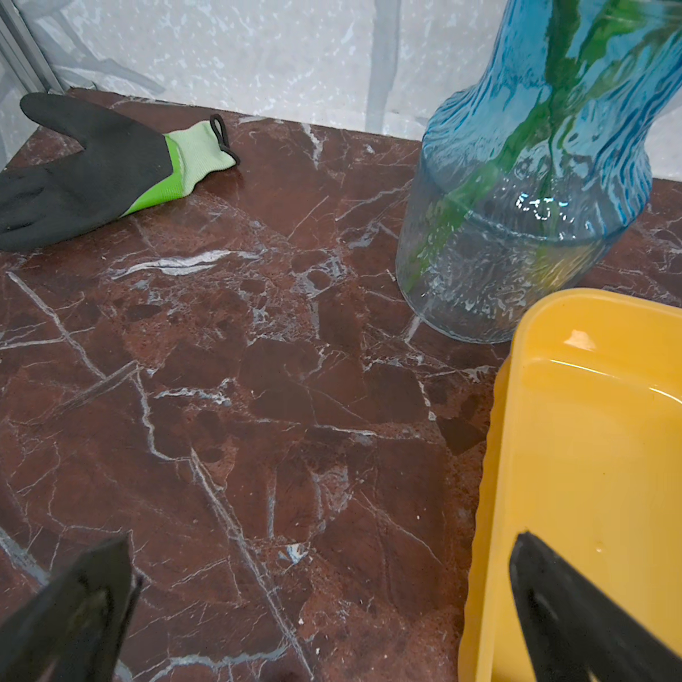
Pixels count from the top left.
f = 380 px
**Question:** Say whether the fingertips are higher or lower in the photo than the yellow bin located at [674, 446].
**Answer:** lower

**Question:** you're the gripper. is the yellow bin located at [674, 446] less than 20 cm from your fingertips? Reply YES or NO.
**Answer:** NO

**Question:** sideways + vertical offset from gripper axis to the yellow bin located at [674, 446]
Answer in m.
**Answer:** right 0.233 m, then down 0.083 m

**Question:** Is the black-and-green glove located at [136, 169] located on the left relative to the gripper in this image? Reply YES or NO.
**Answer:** YES

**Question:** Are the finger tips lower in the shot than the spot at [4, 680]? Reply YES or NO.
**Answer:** NO

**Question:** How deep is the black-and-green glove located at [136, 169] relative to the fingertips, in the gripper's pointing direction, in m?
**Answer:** about 0.324 m

